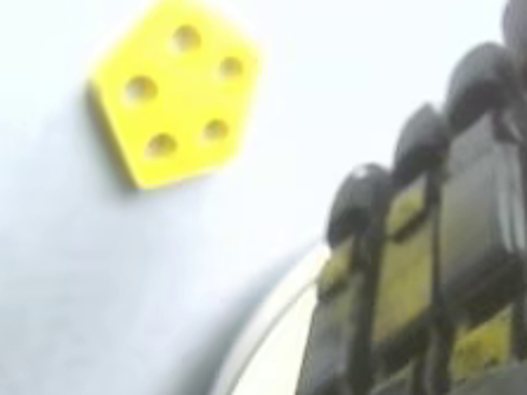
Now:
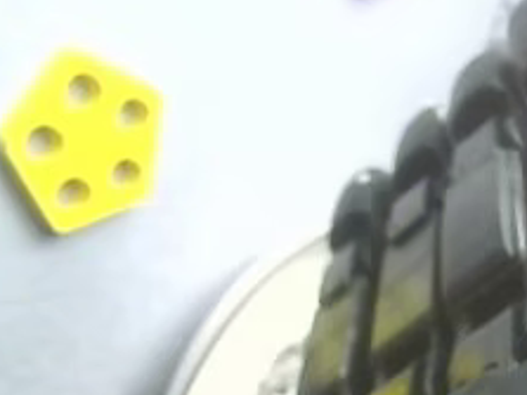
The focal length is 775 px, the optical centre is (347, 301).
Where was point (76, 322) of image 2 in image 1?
[144, 282]
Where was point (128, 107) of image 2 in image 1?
[226, 64]
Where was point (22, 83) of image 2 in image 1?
[124, 27]
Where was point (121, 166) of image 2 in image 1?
[212, 125]
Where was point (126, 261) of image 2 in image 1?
[201, 224]
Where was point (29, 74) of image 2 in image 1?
[132, 18]
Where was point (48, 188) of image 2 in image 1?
[137, 139]
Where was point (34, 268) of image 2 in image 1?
[111, 222]
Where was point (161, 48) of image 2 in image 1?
[266, 5]
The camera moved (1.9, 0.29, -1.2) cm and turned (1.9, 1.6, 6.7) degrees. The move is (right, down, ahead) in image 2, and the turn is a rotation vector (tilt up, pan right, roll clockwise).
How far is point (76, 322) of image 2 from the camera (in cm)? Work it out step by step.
Same point in image 1: (144, 282)
Lens distortion: small
With the camera's turn undone = (144, 282) rotated by (-1.9, -1.6, -6.7) degrees = (121, 333)
Shift in x = 121 - 76 = 45 px
Pixels from centre = 121 - 347 = -226 px
Depth = (focal length · move right - pixels from centre · move ahead) / shift = (775 · 1.9 - (-226) · (-1.2)) / 45 = (1472.5 - 271.2) / 45 = 1201.3 / 45 = 26.7 cm
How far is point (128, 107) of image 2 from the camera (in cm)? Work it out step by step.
Same point in image 1: (226, 64)
Lens distortion: small
With the camera's turn undone = (226, 64) rotated by (-1.9, -1.6, -6.7) degrees = (180, 107)
Shift in x = 180 - 128 = 52 px
Pixels from centre = 180 - 347 = -167 px
Depth = (focal length · move right - pixels from centre · move ahead) / shift = (775 · 1.9 - (-167) · (-1.2)) / 52 = (1472.5 - 200.4) / 52 = 1272.1 / 52 = 24.5 cm
